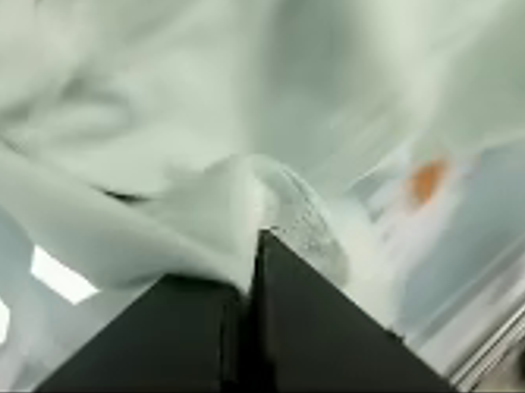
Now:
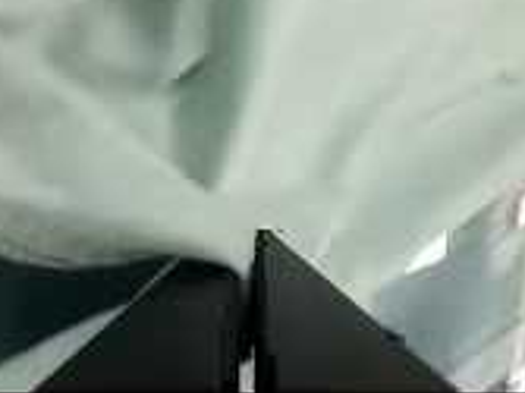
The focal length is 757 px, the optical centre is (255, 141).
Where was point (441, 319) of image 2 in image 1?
[517, 202]
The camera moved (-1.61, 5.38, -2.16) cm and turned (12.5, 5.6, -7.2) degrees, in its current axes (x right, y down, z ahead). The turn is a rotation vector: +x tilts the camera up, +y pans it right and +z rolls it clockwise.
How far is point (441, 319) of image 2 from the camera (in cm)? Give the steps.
In image 1: (517, 202)
Lens distortion: small
Corrected for the turn = (517, 202) rotated by (-12.5, -5.6, 7.2) degrees = (426, 398)
Disparity in y = 398 − 319 = 79 px
Pixels from centre = 398 − 141 = 257 px
Depth = (focal length × move down − pixels from centre × move ahead) ÷ disparity = (757 × 5.38 − 257 × (-2.16)) ÷ 79 = (4072.66 − (-555.12)) ÷ 79 = 4627.78 ÷ 79 = 58.6 cm
